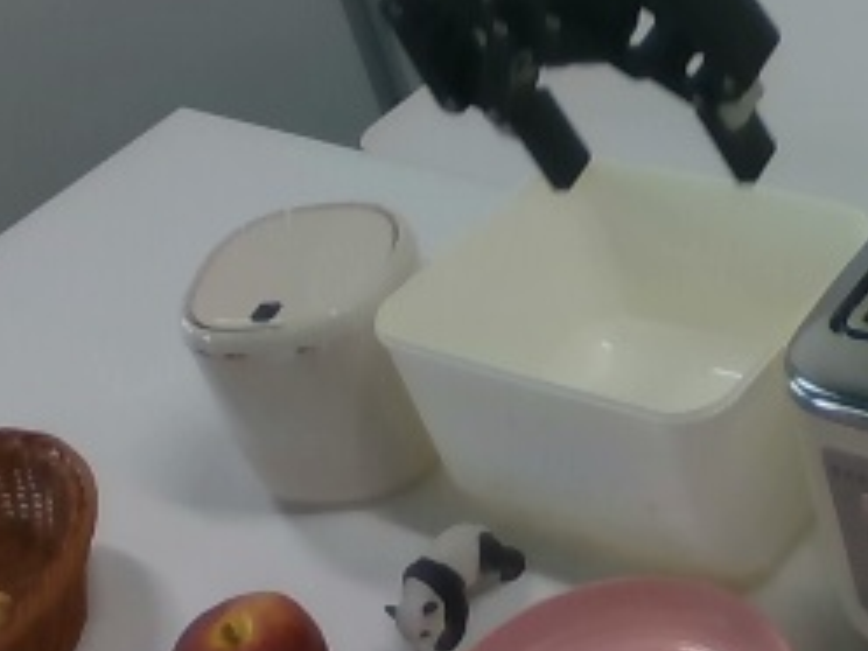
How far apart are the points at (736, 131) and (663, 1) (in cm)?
6.4
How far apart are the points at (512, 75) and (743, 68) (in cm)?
10.0
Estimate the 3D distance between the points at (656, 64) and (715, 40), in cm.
2.9
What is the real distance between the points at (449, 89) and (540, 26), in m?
0.079
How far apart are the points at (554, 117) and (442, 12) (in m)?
0.064
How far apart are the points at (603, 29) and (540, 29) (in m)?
0.030
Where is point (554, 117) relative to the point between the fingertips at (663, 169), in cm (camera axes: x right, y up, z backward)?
-4.2, 2.1, -1.7
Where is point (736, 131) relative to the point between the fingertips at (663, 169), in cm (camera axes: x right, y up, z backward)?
2.7, 1.3, 4.8
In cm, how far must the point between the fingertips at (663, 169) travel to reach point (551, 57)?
6.8
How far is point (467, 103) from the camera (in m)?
0.807
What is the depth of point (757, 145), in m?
0.754
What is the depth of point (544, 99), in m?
0.813
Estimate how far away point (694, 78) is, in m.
0.735
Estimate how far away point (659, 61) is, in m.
0.734
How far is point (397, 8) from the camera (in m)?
0.777
